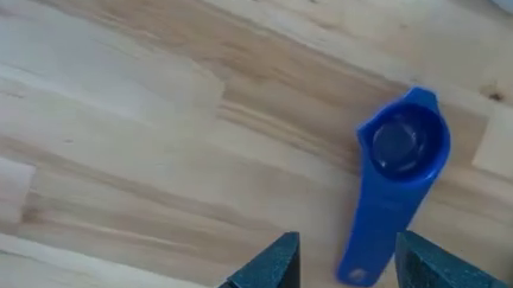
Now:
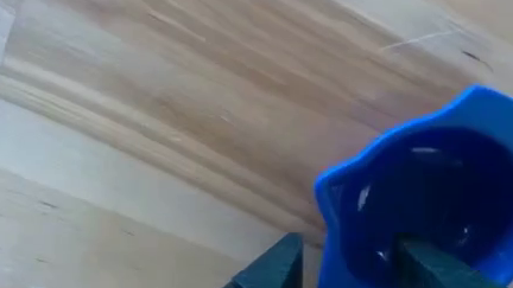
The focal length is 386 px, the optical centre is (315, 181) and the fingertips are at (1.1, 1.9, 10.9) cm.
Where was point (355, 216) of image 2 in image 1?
[373, 144]
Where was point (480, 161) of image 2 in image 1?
[417, 122]
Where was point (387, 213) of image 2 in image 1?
[385, 147]
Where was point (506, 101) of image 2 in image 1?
[429, 93]
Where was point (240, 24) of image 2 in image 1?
[314, 77]
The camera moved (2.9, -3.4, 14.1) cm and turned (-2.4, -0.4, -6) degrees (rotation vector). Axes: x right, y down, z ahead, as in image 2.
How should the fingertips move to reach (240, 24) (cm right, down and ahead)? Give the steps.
Match in image 1: (314, 77)
Lens distortion: small
Corrected for the turn = (314, 77) rotated by (2.4, 0.4, 6) degrees = (329, 60)
Disparity in x = 329 - 240 = 89 px
Pixels from centre = 329 - 315 = 14 px
Depth = (focal length · move right - pixels from centre · move ahead) / disparity = (386 · 2.9 - 14 · 14.1) / 89 = (1119.4 - 197.4) / 89 = 922 / 89 = 10.4 cm
Right of the camera = (x - centre x) · depth / focal length = (240 - 315) · 10.4 / 386 = -2.0 cm
Down from the camera = (y - centre y) · depth / focal length = (24 - 181) · 10.4 / 386 = -4.2 cm
From the fingertips = (right, down, depth) - fingertips = (-2.0, -4.2, 10.4) - (1.1, 1.9, 10.9) = (-3.1, -6.1, -0.5) cm
Would closing now pinch that exact spot? no
